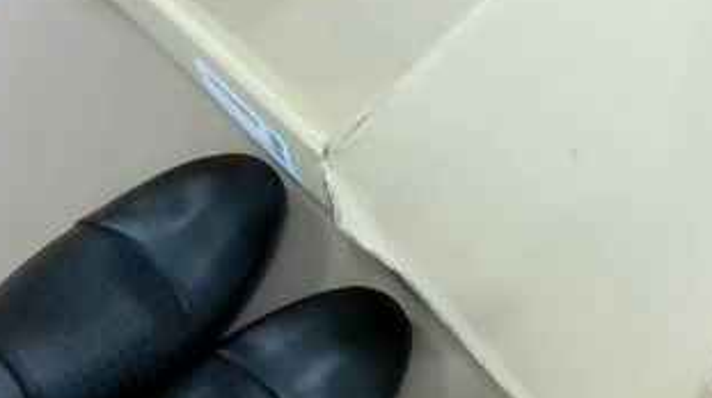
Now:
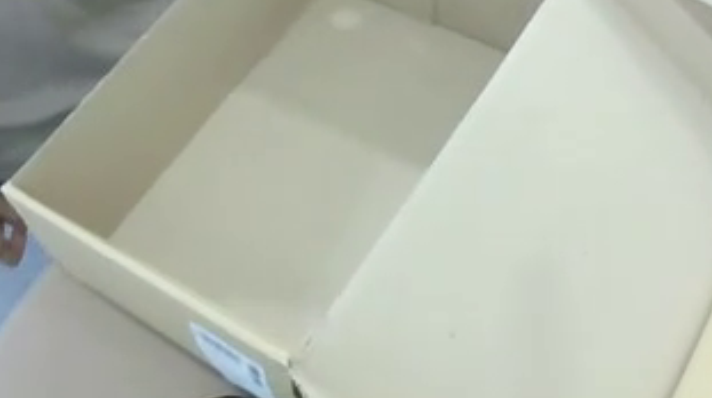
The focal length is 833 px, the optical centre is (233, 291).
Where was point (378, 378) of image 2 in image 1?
[450, 193]
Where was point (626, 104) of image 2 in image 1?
out of view
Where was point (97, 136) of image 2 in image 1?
out of view
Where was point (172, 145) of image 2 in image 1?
out of view
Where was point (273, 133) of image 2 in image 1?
out of view
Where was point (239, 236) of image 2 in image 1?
out of view
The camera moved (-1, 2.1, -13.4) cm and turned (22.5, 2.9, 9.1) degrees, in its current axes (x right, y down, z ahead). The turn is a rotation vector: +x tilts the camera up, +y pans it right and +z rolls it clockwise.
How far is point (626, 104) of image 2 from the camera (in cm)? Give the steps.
In image 1: out of view, so can't triangulate
Depth ≈ 46.9 cm
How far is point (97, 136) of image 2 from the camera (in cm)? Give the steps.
In image 1: out of view, so can't triangulate
Depth ≈ 52.6 cm
